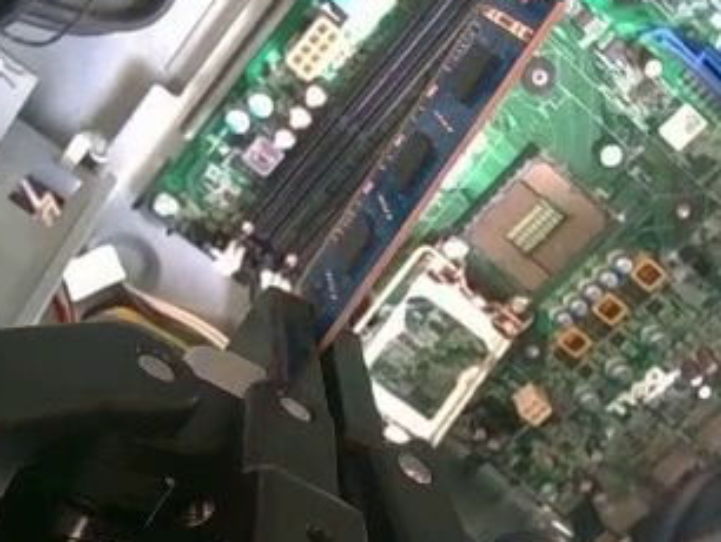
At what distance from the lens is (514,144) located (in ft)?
1.12

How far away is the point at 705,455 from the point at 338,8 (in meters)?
0.24

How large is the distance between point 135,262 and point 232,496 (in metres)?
0.28

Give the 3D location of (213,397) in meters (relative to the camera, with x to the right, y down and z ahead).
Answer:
(-0.019, 0.016, 0.117)

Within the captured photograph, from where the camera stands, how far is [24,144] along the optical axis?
317 mm

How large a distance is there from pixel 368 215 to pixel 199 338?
0.22m

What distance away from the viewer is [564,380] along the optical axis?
381 millimetres

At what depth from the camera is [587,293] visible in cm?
35.9

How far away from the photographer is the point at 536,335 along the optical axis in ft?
1.22

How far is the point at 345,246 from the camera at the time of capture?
16.3 centimetres

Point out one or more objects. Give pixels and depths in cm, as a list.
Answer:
- ram (432, 166): 15.2 cm

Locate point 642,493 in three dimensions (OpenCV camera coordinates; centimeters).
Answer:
(11.6, 9.2, 38.9)

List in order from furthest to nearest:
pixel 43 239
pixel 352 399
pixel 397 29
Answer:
pixel 397 29 > pixel 43 239 > pixel 352 399

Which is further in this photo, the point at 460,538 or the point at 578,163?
the point at 578,163

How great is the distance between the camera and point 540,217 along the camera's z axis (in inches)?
13.92

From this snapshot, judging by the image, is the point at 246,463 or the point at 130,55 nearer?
the point at 246,463

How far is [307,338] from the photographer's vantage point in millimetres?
147

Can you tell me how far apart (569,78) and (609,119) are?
2.1 centimetres
